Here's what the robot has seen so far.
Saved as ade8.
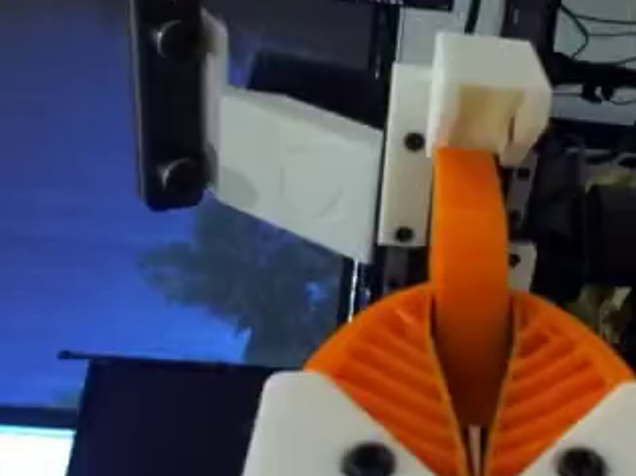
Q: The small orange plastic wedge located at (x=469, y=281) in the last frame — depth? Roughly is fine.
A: 0.2 meters
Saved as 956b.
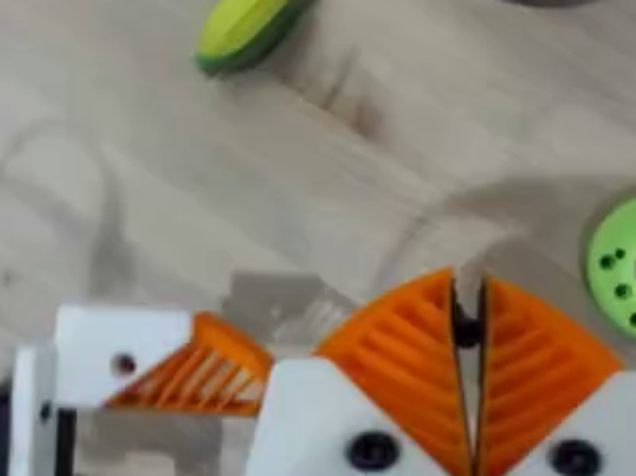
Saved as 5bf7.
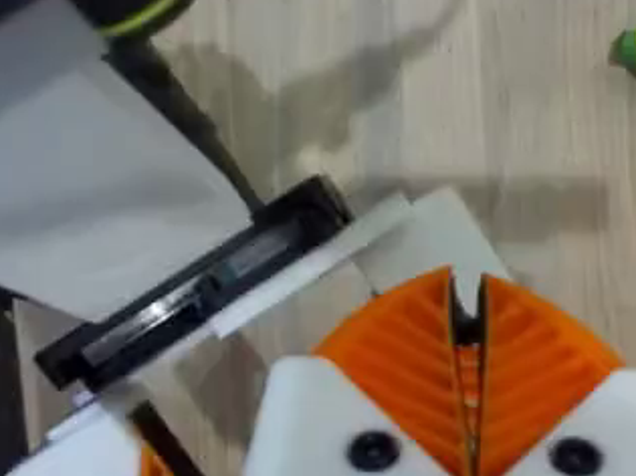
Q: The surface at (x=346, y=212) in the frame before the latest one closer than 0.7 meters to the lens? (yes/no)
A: yes
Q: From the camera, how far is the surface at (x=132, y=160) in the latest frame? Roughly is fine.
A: 0.2 meters
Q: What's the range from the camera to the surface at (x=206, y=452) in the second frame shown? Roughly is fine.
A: 0.5 meters
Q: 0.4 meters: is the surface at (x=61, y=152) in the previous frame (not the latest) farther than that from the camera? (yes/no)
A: yes
